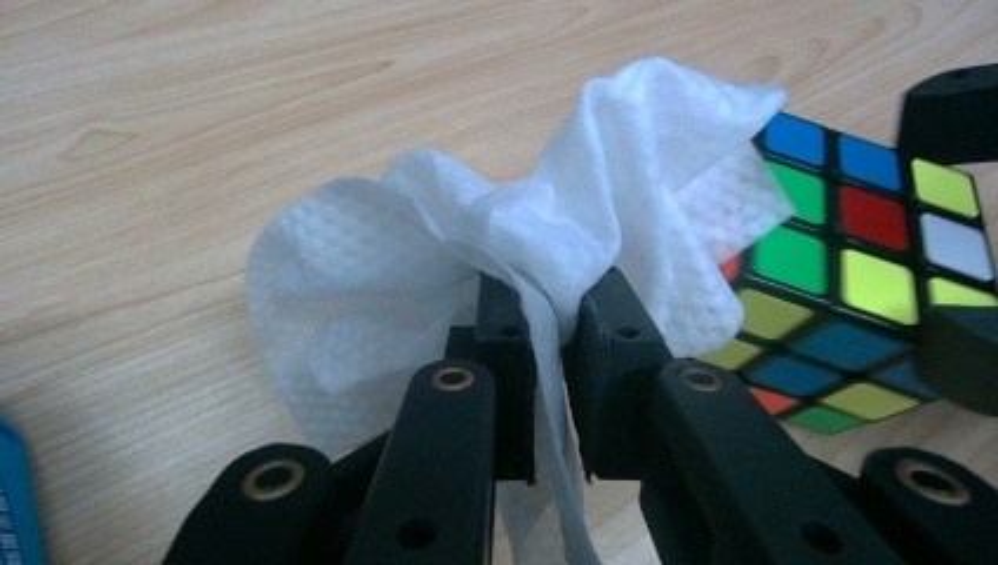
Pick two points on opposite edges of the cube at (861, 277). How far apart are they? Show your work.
Physical span: about 7.1 cm
Edges: (822, 433), (894, 152)
Apparent span = sqrt((894 - 822)^2 + (433 - 152)^2) = 290 px
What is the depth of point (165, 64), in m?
0.183
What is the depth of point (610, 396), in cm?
7.3
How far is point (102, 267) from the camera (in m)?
0.143
